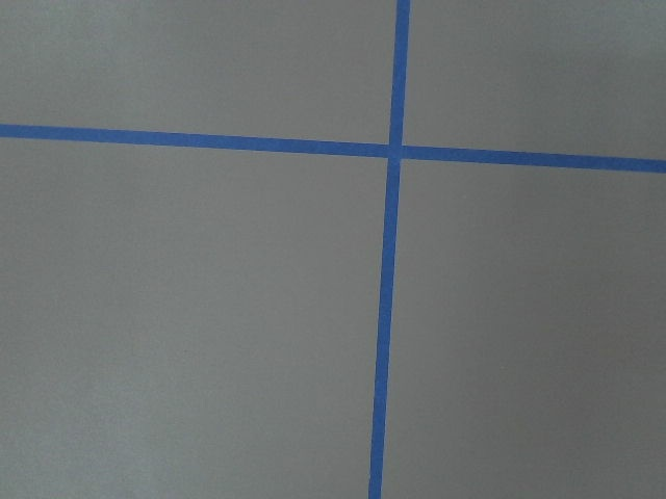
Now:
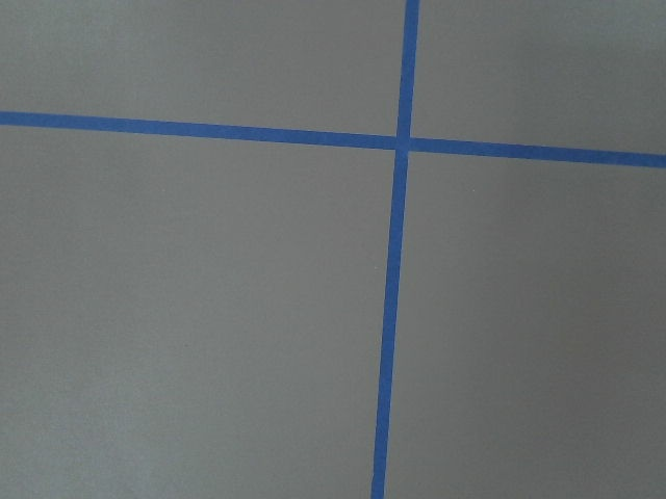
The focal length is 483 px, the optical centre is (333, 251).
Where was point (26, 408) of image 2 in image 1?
[30, 412]
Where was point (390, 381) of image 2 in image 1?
[386, 384]
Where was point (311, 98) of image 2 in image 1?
[306, 108]
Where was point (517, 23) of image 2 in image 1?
[506, 33]
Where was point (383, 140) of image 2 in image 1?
[375, 149]
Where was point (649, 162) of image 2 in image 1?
[638, 167]
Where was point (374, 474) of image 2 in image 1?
[370, 476]
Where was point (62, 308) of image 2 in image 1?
[65, 315]
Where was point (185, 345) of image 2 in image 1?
[185, 350]
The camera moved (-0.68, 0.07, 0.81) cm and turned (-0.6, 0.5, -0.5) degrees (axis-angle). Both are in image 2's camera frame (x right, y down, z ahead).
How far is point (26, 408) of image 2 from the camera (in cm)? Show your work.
Match in image 1: (30, 412)
Lens distortion: small
Without the rotation = (30, 412) rotated by (0.6, -0.5, 0.5) degrees = (24, 405)
Disparity in y = 405 − 408 = -3 px, too small to triangulate
Depth by eye ≈ 36.9 cm
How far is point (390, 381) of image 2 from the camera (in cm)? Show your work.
Match in image 1: (386, 384)
Lens distortion: small
Without the rotation = (386, 384) rotated by (0.6, -0.5, 0.5) degrees = (380, 379)
Disparity in x = 380 − 390 = -10 px
Pixels from centre = 380 − 333 = 47 px
Depth = (focal length × move right − pixels from centre × move ahead) ÷ disparity = (483 × (-0.68) − 47 × 0.81) ÷ (-10) = (-328.44 − 38.07) ÷ (-10) = -366.51 ÷ (-10) = 36.7 cm
